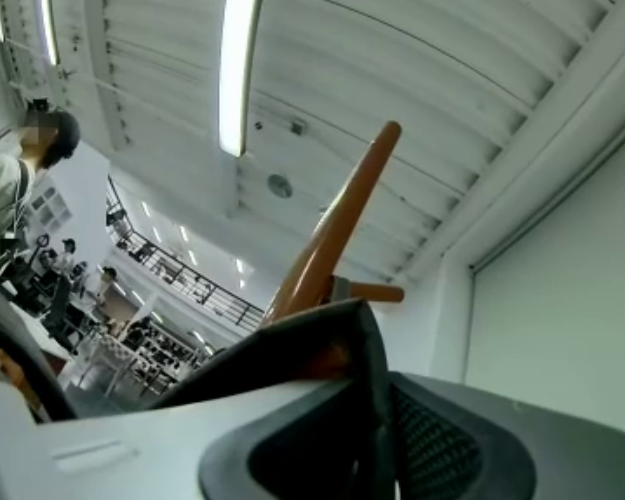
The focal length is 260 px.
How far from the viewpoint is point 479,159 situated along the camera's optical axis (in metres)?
1.376

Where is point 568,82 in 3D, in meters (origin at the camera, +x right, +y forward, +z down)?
(1.199, 0.755, -0.844)

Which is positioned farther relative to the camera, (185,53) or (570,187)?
(185,53)

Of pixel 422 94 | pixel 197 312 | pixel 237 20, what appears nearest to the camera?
pixel 237 20

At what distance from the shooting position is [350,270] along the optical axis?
2.802 metres

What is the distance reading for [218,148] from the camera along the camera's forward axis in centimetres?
238.4

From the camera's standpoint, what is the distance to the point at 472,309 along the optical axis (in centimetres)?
140.6

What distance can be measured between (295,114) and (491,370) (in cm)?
201.1

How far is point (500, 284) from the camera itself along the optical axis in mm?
1231

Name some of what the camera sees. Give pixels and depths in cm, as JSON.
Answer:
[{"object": "pole", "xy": [340, 225], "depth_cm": 24.0}]

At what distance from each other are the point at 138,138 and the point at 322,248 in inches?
147.87

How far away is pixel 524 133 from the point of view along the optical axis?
1.062 meters

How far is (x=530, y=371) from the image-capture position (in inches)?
30.02

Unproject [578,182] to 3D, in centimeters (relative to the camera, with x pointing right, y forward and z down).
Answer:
(125.5, 82.9, -33.5)

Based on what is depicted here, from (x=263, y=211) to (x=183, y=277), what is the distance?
531.1 cm

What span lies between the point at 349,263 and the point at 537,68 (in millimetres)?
2353

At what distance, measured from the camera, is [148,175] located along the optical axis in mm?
3329

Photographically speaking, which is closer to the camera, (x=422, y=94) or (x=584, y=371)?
(x=584, y=371)
